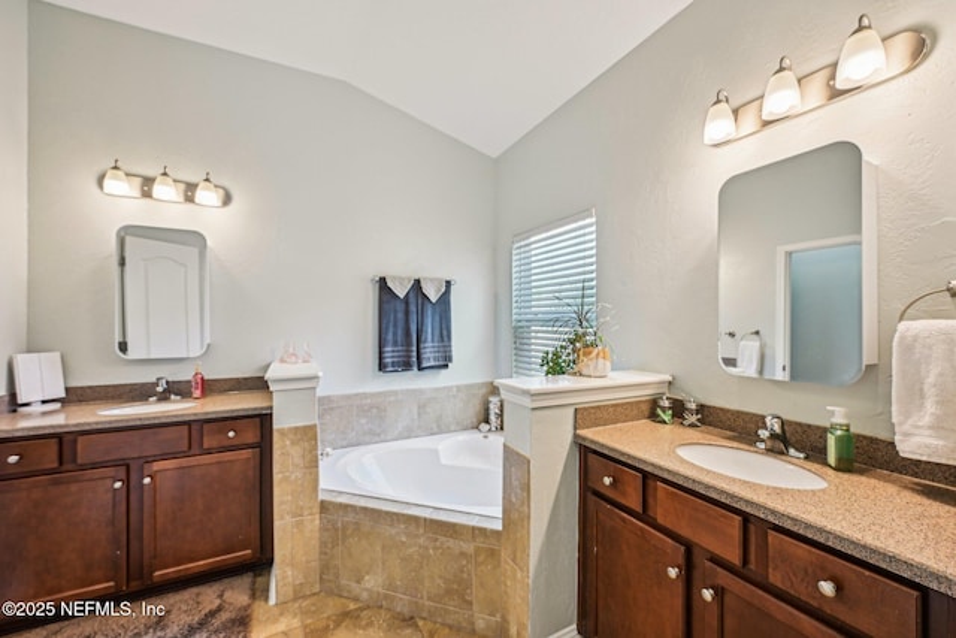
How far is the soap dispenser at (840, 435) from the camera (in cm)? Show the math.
Edges: (840, 407), (840, 471)
Actual size: about 19.6 cm
Size in pixels = 471 - 407 = 64 px
Focal length: about 390 px
Depth = focal length * actual size / size in pixels = 390 * 19.6 / 64 = 119.4 cm
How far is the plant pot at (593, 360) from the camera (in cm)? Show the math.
Edges: (576, 361), (611, 361)
Actual size: about 16.3 cm
Size in pixels = 611 - 576 = 35 px
Depth = focal length * actual size / size in pixels = 390 * 16.3 / 35 = 181.6 cm
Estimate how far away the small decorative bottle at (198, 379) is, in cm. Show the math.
Edges: (198, 364), (198, 399)
Actual size: about 20.5 cm
Size in pixels = 399 - 364 = 35 px
Depth = focal length * actual size / size in pixels = 390 * 20.5 / 35 = 228.4 cm
